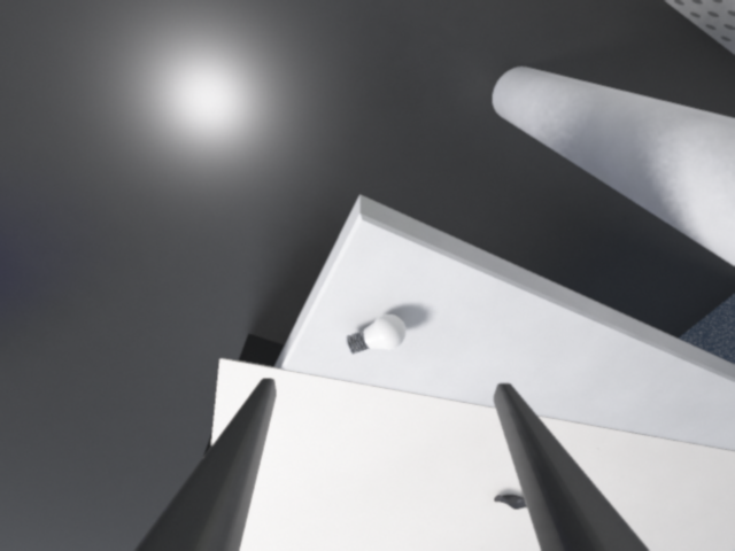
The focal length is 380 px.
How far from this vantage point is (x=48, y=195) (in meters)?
0.804

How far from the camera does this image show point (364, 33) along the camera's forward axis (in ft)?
2.139

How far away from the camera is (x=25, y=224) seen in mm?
840

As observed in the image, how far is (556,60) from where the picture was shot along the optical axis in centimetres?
67.8

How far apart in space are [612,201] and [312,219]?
664 mm

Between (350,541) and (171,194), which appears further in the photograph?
(171,194)

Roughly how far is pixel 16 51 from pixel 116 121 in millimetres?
175

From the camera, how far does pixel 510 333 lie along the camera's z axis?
231 millimetres

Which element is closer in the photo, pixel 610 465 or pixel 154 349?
pixel 610 465

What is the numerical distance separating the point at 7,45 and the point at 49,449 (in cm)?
129.0

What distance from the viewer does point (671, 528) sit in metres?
0.378

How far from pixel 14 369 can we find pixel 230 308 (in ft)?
2.292

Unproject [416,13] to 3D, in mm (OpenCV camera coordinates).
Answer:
(83, -444, 637)

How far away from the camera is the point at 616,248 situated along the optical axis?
0.897 m

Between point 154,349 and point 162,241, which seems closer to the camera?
point 162,241

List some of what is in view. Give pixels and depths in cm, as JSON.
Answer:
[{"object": "bulb", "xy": [378, 335], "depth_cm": 20.7}]

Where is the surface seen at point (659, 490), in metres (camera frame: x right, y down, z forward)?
(0.261, 0.192, 0.336)

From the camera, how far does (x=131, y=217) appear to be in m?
0.834
